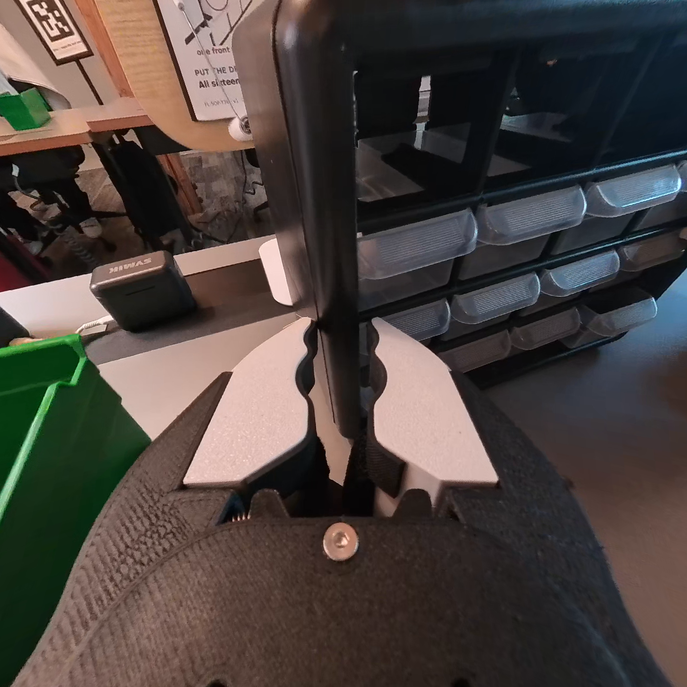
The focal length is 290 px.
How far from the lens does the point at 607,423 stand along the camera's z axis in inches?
8.38

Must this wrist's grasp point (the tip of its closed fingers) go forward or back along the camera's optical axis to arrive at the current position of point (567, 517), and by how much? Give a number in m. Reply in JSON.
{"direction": "back", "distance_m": 0.088}

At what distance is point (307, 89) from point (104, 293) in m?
0.30

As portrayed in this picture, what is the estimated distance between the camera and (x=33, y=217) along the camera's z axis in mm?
1774

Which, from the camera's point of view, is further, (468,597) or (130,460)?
(130,460)

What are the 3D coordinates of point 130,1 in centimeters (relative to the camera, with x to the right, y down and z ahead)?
(-14.4, -23.0, 19.4)

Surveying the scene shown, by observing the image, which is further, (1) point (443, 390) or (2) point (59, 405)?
(2) point (59, 405)

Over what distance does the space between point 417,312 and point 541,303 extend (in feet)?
0.34

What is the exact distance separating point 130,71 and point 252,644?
1.079 feet

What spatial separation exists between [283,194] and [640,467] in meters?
0.27

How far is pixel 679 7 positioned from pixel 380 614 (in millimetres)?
177

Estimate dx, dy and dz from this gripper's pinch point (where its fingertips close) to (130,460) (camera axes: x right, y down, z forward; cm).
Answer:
(-13.8, 8.6, 4.4)

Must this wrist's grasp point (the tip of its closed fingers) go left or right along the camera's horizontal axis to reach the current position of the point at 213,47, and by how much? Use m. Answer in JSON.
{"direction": "left", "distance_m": 0.096}

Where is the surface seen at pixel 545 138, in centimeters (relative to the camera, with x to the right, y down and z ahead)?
(10.0, -10.1, 14.2)

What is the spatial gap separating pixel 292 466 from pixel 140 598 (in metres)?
0.03

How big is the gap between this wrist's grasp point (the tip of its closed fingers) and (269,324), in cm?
18.3

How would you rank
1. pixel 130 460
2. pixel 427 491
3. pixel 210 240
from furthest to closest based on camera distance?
pixel 210 240 > pixel 130 460 > pixel 427 491

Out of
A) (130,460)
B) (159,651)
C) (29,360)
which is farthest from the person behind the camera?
(130,460)

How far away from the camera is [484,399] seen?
8.3 cm

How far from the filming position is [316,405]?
0.777 feet

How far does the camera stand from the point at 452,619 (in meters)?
0.04

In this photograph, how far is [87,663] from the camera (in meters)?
0.04

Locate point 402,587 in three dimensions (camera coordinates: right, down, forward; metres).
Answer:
(0.009, 0.037, 0.044)

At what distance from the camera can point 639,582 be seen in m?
0.15

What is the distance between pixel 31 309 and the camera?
13.64 inches

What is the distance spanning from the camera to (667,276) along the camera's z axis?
208mm
